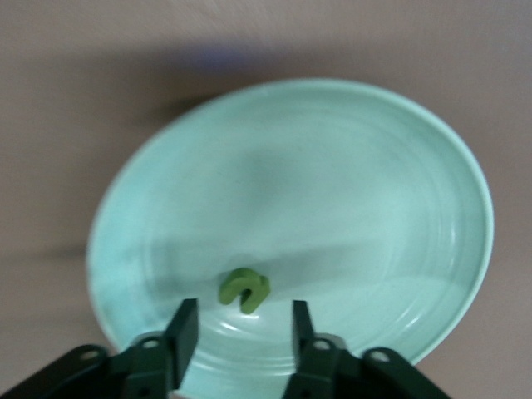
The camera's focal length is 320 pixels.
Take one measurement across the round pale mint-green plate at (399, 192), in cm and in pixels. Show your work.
Actual size ≈ 18.6 cm
Opposite edges: (88, 287), (487, 186)
Apparent size = √((487 − 88)² + (287 − 186)²) = 412 px
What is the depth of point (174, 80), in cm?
13.7
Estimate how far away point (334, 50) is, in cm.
13.7
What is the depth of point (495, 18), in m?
0.138
